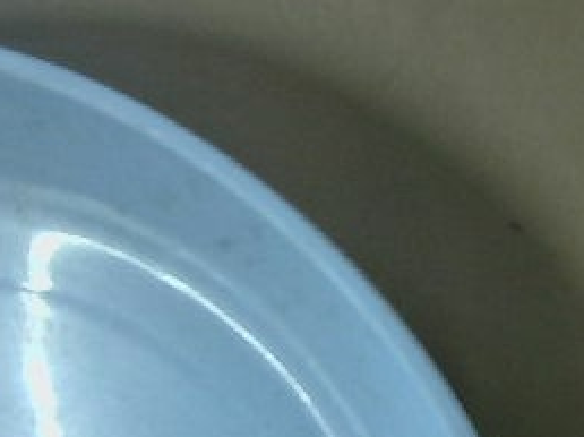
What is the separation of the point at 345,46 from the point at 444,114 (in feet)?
0.06

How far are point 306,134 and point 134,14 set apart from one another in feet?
0.11

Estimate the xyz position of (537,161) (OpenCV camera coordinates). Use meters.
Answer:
(0.035, -0.008, 0.150)

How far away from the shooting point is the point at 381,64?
15.6 centimetres

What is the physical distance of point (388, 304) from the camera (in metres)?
0.16

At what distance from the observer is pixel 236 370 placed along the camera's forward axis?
0.551 ft

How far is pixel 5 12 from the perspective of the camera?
0.17m

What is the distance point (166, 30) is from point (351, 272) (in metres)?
0.05

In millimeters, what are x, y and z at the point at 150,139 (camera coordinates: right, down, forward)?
(-20, -12, 160)

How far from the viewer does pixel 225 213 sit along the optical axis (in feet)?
0.53

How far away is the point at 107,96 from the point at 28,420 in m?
0.06

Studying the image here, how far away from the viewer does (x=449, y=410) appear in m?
0.15

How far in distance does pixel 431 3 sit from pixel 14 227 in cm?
7.5

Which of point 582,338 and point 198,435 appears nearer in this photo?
point 582,338

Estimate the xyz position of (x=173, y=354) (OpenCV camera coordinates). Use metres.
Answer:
(-0.019, 0.022, 0.171)

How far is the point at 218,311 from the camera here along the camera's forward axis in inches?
6.59

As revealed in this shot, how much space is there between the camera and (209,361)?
169 mm

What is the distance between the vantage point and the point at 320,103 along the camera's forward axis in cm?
16.0

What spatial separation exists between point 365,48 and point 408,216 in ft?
0.08
